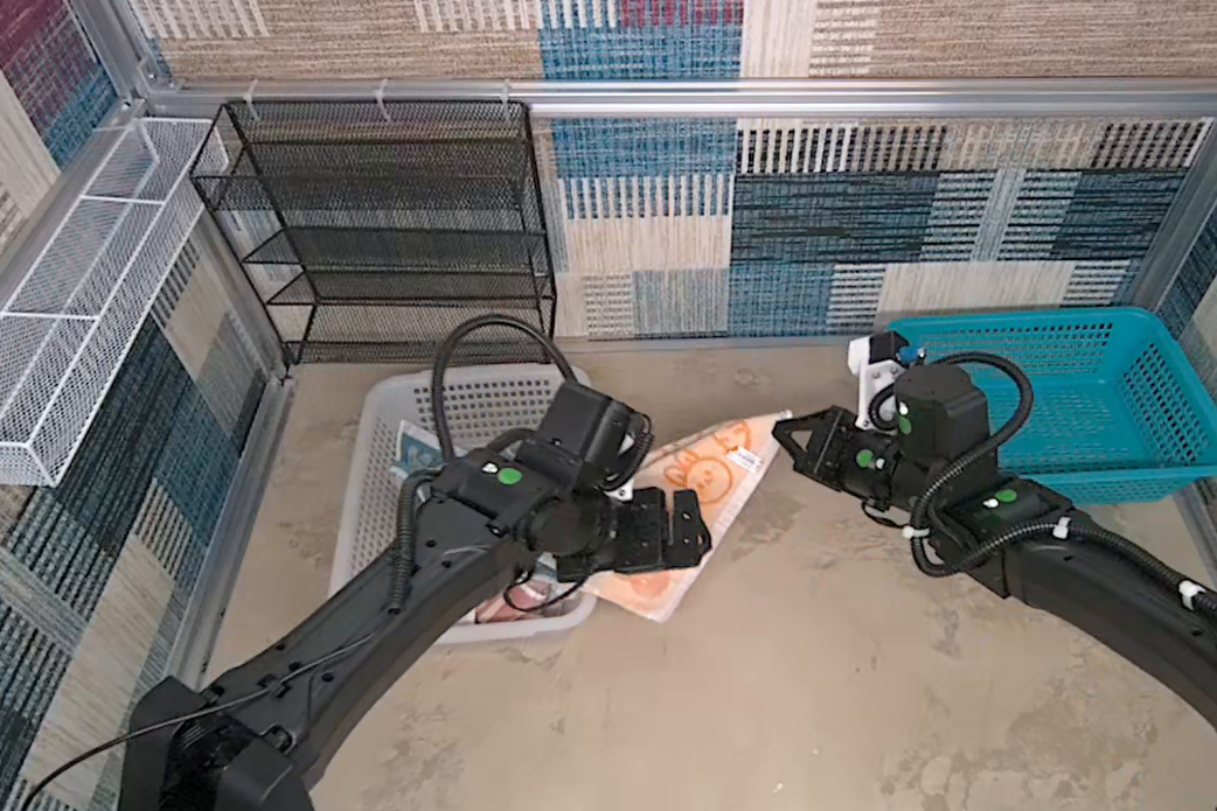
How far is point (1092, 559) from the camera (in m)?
0.57
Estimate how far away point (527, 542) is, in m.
0.58
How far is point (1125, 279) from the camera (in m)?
1.20
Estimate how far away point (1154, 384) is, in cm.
109.0
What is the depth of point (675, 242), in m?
1.15
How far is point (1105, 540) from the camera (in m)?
0.58
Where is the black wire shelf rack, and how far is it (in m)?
(418, 238), 1.130 m
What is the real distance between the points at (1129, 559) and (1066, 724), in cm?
41.1
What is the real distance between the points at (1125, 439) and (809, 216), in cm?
48.8
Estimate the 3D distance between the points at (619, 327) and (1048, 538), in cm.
75.8
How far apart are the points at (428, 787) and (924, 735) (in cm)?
49.2
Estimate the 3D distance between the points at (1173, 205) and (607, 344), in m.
0.75
